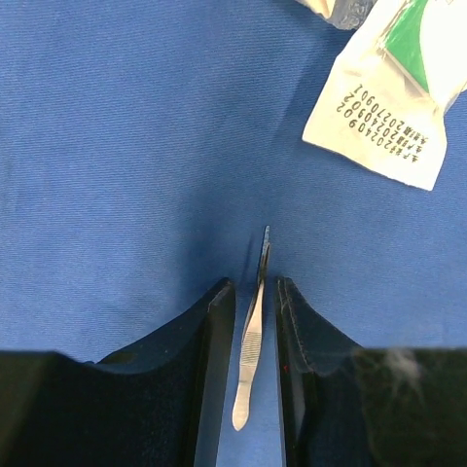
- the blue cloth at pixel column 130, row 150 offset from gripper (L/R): 4.0 cm to the left
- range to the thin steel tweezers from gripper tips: 2.1 cm
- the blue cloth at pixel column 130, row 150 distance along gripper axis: 2.3 cm
